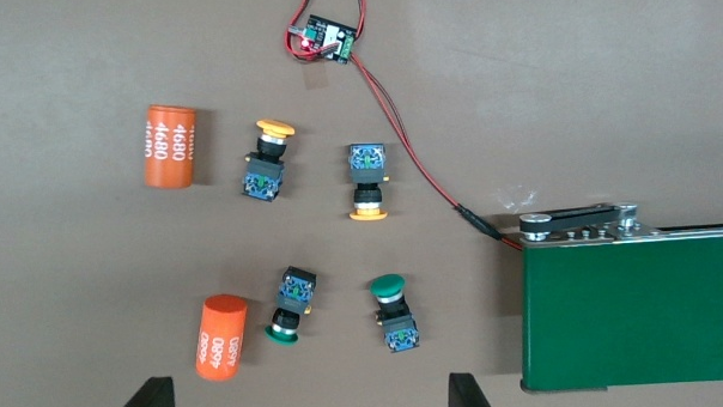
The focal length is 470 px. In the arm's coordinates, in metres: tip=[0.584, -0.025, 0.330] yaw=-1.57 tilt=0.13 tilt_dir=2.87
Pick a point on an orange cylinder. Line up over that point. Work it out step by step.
Orange cylinder: pixel (168, 123)
Where the gripper would land: (345, 199)
Offset right in the picture ≈ -0.168 m
Offset up in the picture ≈ 0.084 m
Picture right, in the arm's axes = (cos(yaw), sin(yaw)) = (cos(-1.57), sin(-1.57)) = (0.001, -1.000)
Picture up, in the arm's axes = (-sin(yaw), cos(yaw)) = (1.000, 0.001)
Move = offset right × picture right + offset up × picture up = -0.168 × (0.001, -1.000) + 0.084 × (1.000, 0.001) = (0.084, 0.168) m
Target = tip + move = (0.584, -0.025) + (0.084, 0.168) = (0.668, 0.143) m
Length of the move = √(0.084² + 0.168²) = 0.188 m
Lined up to begin with (within 0.02 m)? 0.188 ≥ 0.02, so no
